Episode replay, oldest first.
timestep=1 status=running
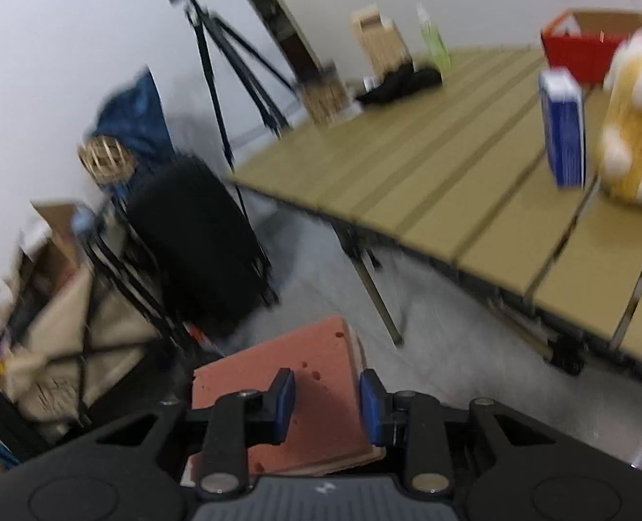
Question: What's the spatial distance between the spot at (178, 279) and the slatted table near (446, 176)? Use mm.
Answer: 854

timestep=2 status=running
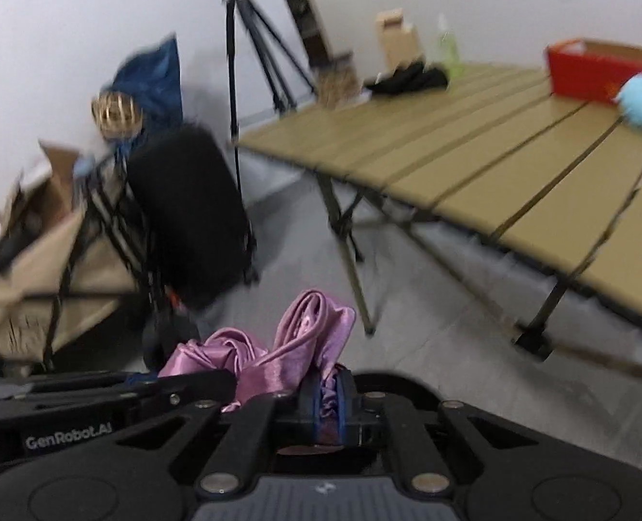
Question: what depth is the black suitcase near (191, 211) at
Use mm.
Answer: 952

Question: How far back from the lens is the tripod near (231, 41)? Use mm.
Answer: 950

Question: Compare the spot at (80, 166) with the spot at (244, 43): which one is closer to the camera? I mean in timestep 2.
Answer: spot at (80, 166)

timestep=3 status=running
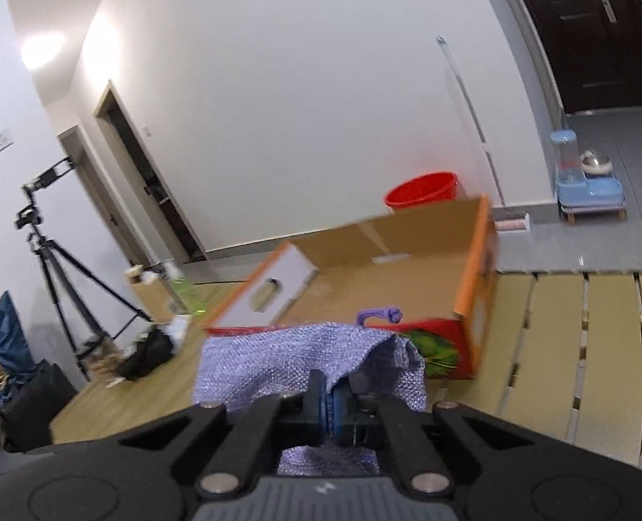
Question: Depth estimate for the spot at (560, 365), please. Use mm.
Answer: 230

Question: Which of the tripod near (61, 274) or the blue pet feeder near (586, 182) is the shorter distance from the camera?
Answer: tripod

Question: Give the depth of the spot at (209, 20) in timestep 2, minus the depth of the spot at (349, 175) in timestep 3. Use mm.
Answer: -714

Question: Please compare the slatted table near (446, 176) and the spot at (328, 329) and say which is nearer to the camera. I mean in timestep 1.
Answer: spot at (328, 329)

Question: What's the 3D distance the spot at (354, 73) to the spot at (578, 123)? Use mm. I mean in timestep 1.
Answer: 2863

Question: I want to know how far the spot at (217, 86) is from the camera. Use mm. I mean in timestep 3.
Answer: 1949

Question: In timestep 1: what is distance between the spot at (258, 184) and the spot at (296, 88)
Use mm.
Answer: 212

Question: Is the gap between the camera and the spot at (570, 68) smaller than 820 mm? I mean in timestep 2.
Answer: Yes.

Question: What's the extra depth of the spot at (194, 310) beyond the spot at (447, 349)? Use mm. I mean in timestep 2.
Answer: 423

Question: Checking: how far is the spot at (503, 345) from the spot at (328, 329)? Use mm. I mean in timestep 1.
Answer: 648

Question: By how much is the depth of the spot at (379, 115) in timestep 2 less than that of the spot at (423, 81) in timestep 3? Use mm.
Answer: 798

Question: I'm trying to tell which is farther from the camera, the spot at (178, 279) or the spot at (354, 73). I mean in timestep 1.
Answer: spot at (354, 73)

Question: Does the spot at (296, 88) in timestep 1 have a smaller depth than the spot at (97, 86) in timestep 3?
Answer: Yes.

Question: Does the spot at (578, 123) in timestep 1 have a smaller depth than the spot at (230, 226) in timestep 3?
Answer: Yes.

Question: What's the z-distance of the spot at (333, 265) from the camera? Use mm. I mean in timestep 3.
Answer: 573

